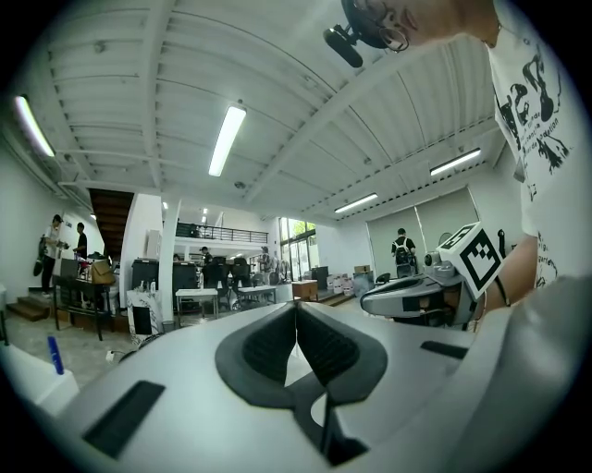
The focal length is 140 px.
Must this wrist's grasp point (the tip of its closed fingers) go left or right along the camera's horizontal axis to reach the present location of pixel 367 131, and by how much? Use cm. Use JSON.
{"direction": "right", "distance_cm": 115.1}

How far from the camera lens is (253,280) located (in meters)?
3.421

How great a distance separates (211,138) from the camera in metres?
1.687

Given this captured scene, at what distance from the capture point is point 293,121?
5.407 feet

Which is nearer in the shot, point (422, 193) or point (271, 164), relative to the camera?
point (271, 164)

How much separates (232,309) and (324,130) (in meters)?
4.107

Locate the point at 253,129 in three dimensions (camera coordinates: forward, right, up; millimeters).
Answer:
(1711, -614, 1543)

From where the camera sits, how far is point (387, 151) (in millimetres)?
2219

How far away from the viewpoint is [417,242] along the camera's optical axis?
394.7 cm

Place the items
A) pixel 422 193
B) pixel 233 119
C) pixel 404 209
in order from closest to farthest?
pixel 233 119
pixel 422 193
pixel 404 209

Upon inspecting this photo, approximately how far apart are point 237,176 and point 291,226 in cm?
403.9

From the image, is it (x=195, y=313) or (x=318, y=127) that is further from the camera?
(x=195, y=313)

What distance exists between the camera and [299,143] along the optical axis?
184.4 cm

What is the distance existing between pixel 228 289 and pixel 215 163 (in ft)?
9.045

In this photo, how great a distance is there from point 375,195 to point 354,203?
603 mm

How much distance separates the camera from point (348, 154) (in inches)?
92.47

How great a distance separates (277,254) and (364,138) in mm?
5488

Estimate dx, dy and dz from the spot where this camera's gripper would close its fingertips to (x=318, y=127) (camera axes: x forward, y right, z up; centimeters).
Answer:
(148.0, 29.6, 149.4)

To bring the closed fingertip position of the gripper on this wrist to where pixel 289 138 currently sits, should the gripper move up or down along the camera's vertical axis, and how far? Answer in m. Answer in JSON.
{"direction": "up", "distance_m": 1.581}

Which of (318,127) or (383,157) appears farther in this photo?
(383,157)

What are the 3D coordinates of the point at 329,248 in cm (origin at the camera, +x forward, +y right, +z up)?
(645.8, 159.6, -61.9)

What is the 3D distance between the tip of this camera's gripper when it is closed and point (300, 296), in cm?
408.3

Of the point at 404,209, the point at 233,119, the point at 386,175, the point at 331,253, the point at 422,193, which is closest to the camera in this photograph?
the point at 233,119

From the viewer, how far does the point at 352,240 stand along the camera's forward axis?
18.798 ft

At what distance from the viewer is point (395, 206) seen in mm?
4431

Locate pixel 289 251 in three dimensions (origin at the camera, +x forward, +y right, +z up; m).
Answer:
(6.428, -0.320, -0.781)

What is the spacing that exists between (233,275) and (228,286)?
29.8 cm
